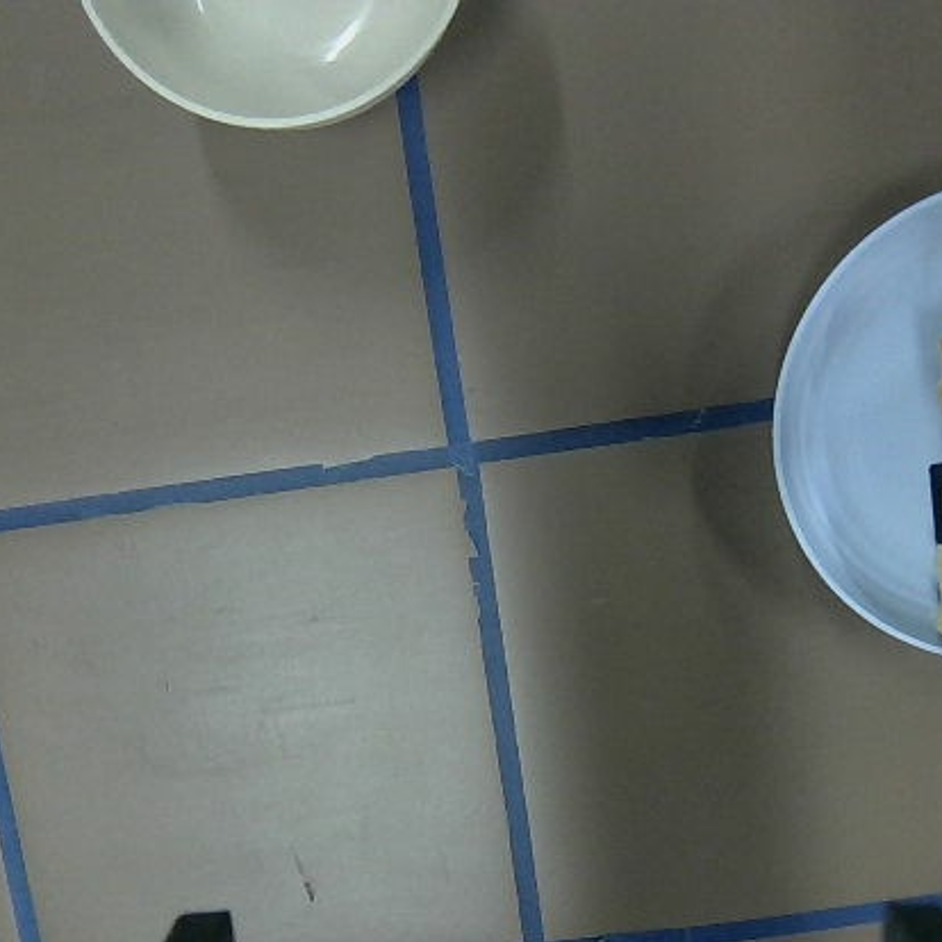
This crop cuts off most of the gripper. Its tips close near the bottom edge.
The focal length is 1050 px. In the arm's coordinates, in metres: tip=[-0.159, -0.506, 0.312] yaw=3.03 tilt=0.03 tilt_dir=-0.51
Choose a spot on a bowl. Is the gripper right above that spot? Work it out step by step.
Bowl: at (244, 62)
Going straight down, the gripper lands at: (522, 605)
Offset right in the image ≈ -0.110 m
Offset up in the image ≈ 0.229 m
Image right, in the arm's axes = (cos(yaw), sin(yaw)) = (cos(3.03), sin(3.03)) = (-0.994, 0.111)
Image up, in the arm's axes = (-sin(yaw), cos(yaw)) = (-0.111, -0.994)
Move = offset right × image right + offset up × image up = -0.110 × (-0.994, 0.111) + 0.229 × (-0.111, -0.994) = (0.084, -0.240) m
Target = tip + move = (-0.159, -0.506) + (0.084, -0.240) = (-0.075, -0.746) m
Distance to move = √(0.084² + (-0.240)²) = 0.254 m
Lined up (within 0.02 m)? 0.254 ≥ 0.02, so no
